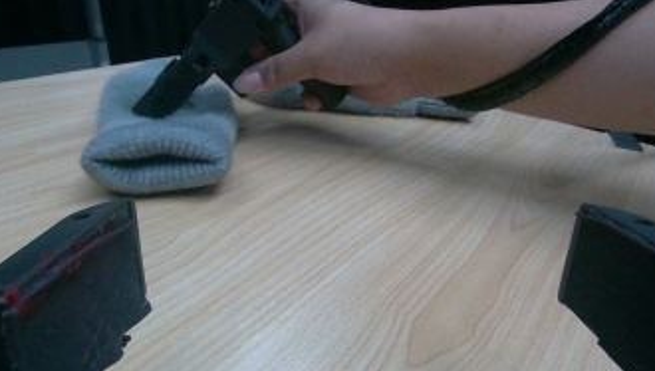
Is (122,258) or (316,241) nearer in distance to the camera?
(122,258)

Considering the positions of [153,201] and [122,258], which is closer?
[122,258]

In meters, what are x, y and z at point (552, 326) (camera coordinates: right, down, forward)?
(0.097, 0.061, 0.186)

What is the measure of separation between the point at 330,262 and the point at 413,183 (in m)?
0.11

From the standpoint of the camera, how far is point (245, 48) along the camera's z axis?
277 millimetres

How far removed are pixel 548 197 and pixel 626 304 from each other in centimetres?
23.7

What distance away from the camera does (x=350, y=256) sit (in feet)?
0.71

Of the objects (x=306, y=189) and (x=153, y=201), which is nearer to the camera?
(x=153, y=201)

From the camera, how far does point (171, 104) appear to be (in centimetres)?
29.9

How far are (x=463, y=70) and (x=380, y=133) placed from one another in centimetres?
11.6

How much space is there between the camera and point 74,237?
0.07 m

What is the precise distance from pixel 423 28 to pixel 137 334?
23.1cm

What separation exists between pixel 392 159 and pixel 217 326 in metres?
0.20

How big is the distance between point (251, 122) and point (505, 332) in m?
0.27

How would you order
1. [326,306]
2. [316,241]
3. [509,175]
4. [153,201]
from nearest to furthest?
1. [326,306]
2. [316,241]
3. [153,201]
4. [509,175]

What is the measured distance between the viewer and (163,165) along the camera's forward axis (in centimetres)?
24.3

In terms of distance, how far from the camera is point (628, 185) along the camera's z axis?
1.061ft

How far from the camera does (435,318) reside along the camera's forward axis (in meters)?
0.18

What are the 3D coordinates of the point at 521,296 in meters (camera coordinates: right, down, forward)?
(0.090, 0.052, 0.201)

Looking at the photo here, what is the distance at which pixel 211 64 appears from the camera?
27.7 centimetres

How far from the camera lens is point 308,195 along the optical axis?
0.27 m

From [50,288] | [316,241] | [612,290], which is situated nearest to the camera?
[50,288]

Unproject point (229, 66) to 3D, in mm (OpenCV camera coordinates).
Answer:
(-64, -77, 280)
